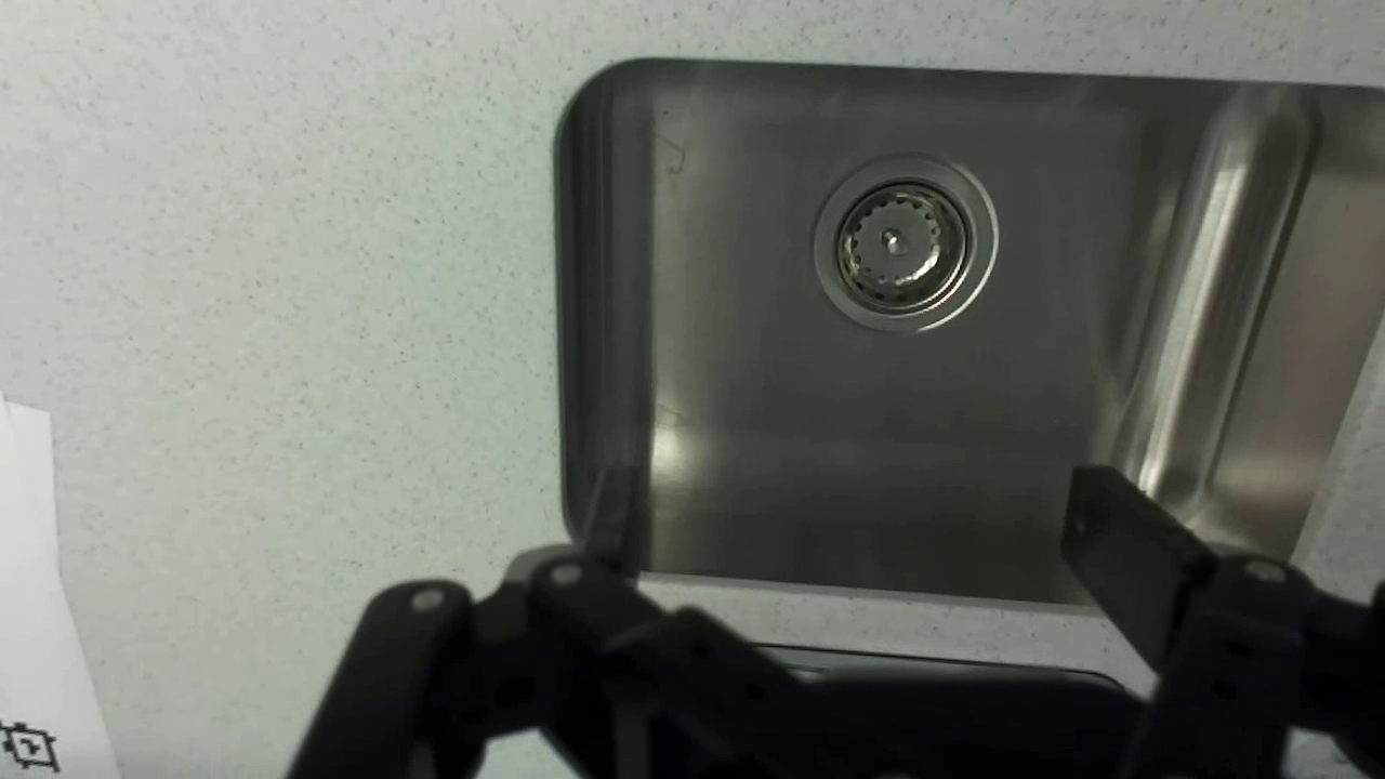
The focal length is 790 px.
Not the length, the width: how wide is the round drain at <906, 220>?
Approx. 12 centimetres
